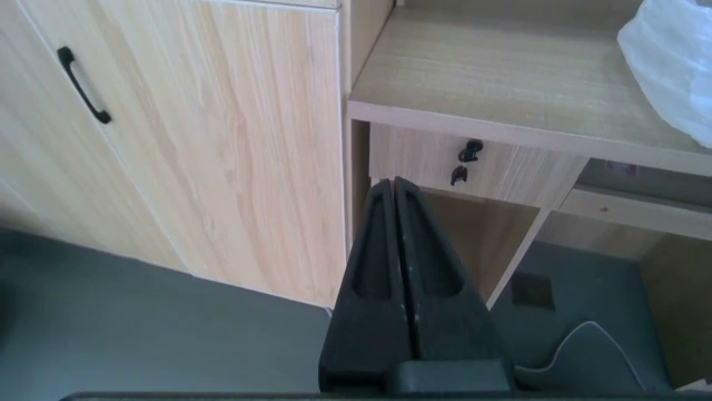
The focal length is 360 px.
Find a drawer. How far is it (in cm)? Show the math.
Location: (520, 174)
Endpoints: (371, 149), (573, 183)
Size in pixels = √((573 - 371)² + (183 - 149)²) = 205 px
True size ≈ 29.8 cm
Distance = focal length × true size / size in pixels = 360 × 29.8 / 205 = 52.3 cm
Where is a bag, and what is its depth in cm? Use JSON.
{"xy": [665, 37], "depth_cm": 43.9}
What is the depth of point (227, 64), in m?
0.486
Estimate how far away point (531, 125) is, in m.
0.462
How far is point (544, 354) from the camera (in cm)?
101.4
